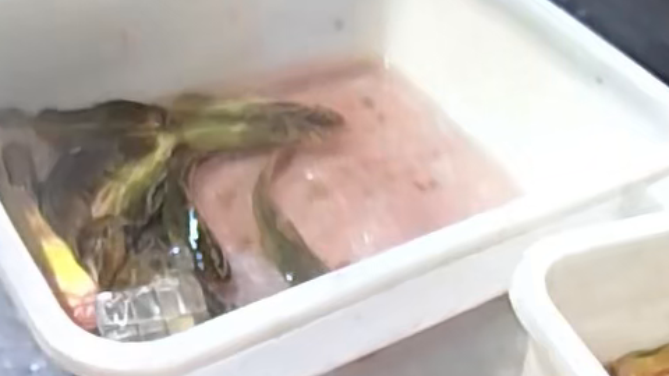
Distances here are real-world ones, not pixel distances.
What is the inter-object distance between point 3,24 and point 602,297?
0.443 meters

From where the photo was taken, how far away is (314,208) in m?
0.638

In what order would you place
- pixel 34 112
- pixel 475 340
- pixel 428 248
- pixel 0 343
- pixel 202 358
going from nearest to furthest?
pixel 202 358, pixel 428 248, pixel 0 343, pixel 475 340, pixel 34 112

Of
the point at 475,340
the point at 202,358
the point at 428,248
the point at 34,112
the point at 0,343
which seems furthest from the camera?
the point at 34,112

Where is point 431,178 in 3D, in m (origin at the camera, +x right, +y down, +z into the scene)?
(0.077, -0.007, 0.683)

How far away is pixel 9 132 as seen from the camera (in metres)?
0.614

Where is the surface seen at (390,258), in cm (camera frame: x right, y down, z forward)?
(2.8, 3.6, 43.1)

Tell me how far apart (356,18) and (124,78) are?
213 mm

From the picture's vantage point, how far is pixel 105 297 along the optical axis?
1.511ft

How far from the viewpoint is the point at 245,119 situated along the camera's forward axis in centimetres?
68.2

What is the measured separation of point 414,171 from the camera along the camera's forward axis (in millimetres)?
684

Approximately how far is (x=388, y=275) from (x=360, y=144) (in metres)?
0.284

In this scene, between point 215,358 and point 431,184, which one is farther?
point 431,184

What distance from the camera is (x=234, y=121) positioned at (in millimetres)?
679

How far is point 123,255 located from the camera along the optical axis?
21.73 inches

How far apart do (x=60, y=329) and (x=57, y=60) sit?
31.0 cm

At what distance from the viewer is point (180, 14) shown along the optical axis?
2.178 ft

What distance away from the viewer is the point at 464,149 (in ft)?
2.323

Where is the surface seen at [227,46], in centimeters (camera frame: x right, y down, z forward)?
(-9.0, -11.8, 69.9)

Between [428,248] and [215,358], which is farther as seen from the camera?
[428,248]

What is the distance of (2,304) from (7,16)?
0.208 meters

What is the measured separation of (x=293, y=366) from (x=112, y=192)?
0.681 ft
